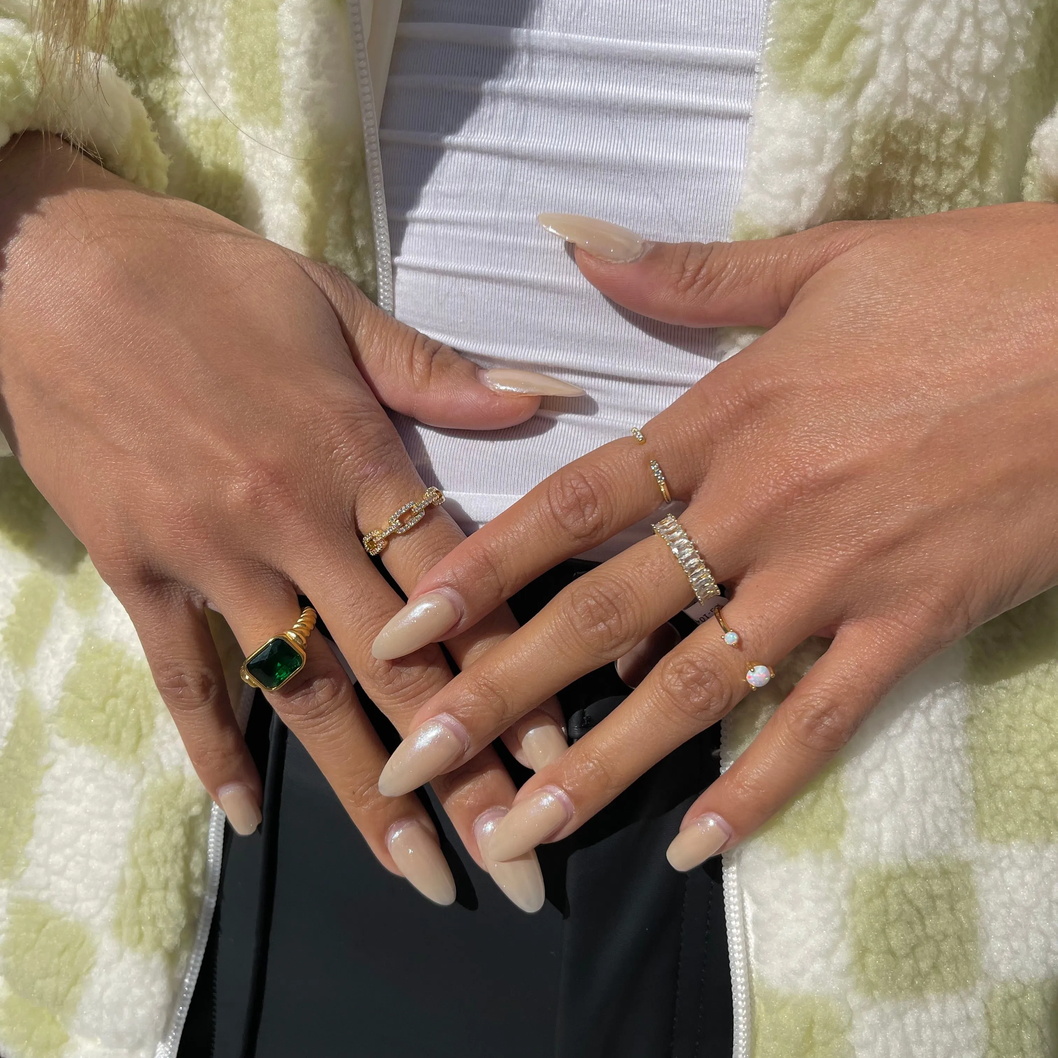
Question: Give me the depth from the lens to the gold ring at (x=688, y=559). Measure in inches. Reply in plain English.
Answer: Seen from the camera, the gold ring at (x=688, y=559) lies at a depth of 9.5in.

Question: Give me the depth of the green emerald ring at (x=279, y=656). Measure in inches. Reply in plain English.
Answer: Seen from the camera, the green emerald ring at (x=279, y=656) lies at a depth of 9.8in.

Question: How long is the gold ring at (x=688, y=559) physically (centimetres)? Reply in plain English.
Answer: The longest visible dimension of the gold ring at (x=688, y=559) is 2.0cm.

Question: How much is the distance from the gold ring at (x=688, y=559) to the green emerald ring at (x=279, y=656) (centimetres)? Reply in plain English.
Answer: Measured point to point, the gold ring at (x=688, y=559) and the green emerald ring at (x=279, y=656) are 9.0cm apart.

